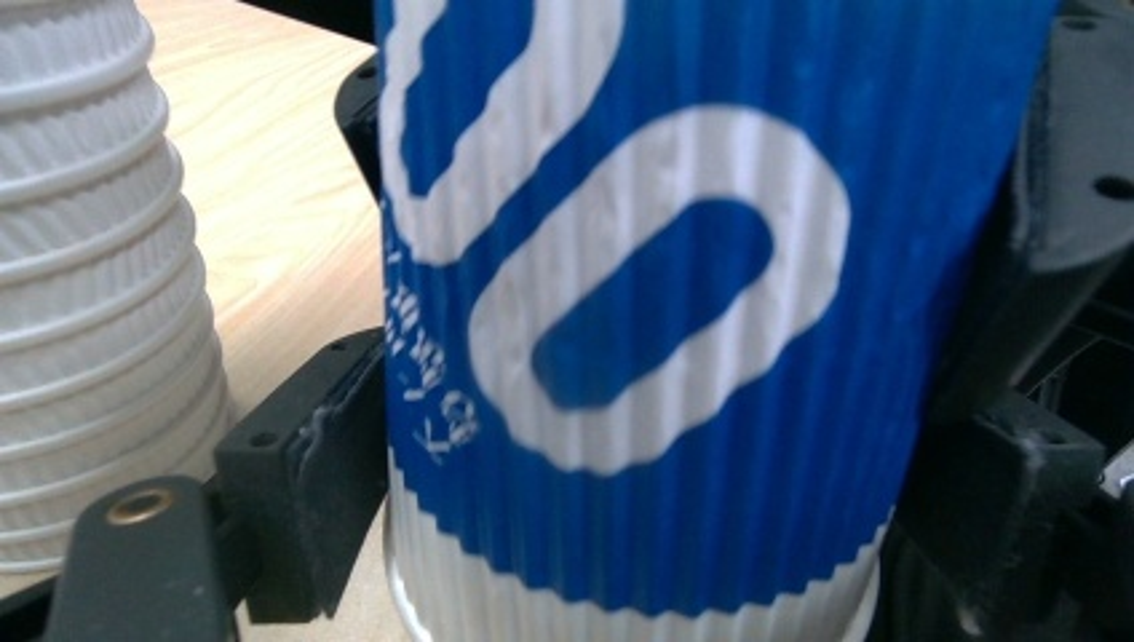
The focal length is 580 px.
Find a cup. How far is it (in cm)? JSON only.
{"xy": [691, 175], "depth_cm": 4.1}
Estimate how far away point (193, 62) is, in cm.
39.7
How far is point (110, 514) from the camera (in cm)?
6.0
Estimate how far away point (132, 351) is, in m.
0.130
